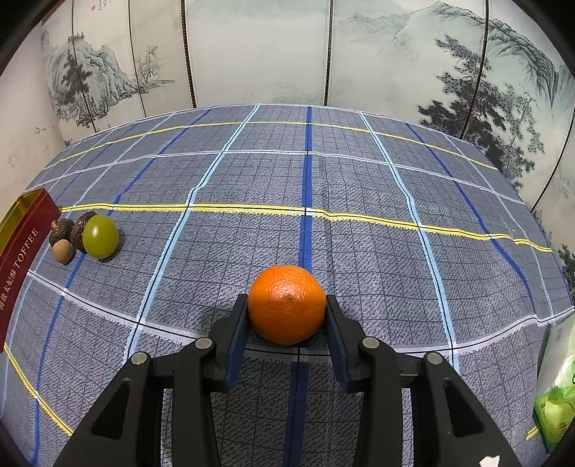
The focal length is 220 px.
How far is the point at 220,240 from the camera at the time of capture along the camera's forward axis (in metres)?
0.16

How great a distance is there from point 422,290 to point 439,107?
0.71m

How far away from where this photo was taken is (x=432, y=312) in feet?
0.39

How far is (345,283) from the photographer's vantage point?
0.440ft

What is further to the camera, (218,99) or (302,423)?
(218,99)

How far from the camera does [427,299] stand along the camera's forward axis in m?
0.12

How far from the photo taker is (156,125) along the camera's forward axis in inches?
14.60

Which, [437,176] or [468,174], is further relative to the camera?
[468,174]

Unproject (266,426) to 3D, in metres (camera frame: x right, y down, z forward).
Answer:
(-0.010, 0.093, 0.077)

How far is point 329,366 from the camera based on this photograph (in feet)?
0.32

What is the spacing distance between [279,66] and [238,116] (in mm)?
425

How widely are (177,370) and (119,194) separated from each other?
23.9 centimetres

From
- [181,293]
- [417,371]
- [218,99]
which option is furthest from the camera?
[218,99]

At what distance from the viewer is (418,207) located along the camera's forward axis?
18.9 cm

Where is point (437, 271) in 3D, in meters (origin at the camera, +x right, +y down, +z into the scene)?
(0.115, 0.028, 0.140)

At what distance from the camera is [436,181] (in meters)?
0.23

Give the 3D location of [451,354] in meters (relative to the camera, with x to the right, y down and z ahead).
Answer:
(0.105, 0.075, 0.097)

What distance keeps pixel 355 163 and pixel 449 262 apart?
150mm

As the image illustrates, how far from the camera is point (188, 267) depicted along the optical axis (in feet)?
0.47

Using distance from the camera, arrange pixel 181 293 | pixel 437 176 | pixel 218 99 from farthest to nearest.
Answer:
1. pixel 218 99
2. pixel 437 176
3. pixel 181 293

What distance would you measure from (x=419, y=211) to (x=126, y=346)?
0.26 meters

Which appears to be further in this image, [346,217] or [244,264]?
[346,217]

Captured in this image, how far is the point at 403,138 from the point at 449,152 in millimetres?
100
